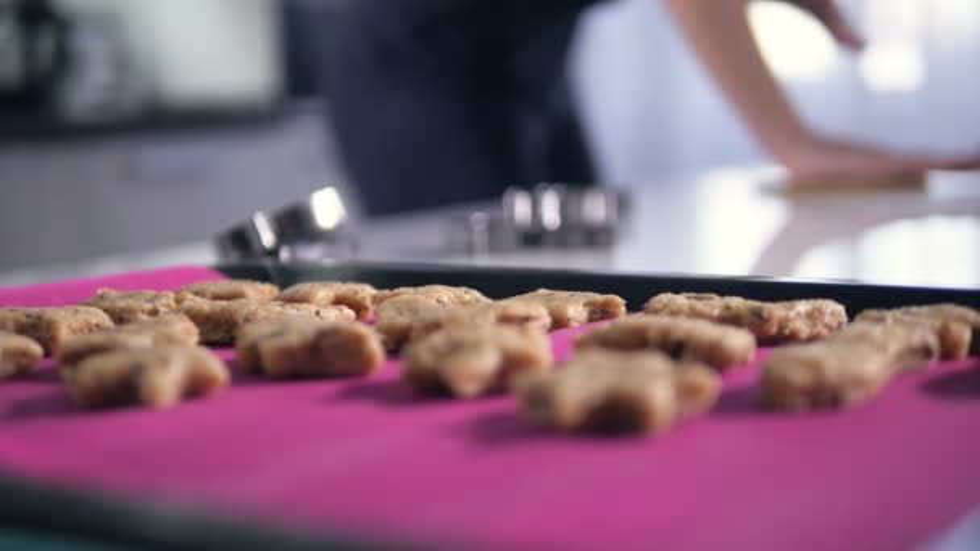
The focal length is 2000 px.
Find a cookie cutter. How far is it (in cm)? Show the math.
Location: (545, 219)
Edge pixels: (450, 232), (629, 207)
Size in pixels = √((629 − 450)² + (232 − 207)²) = 181 px
True size ≈ 9.1 cm
Depth = focal length × true size / size in pixels = 2000 × 9.1 / 181 = 100.6 cm
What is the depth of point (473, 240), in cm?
98.4
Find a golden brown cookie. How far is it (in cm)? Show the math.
Location: (756, 314)
Edge pixels: (647, 303), (845, 324)
Size in pixels = √((845 − 647)² + (324 − 303)²) = 199 px
True size ≈ 6.8 cm
Depth = focal length × true size / size in pixels = 2000 × 6.8 / 199 = 68.3 cm
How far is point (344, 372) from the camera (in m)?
0.64
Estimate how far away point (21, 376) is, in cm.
65.5
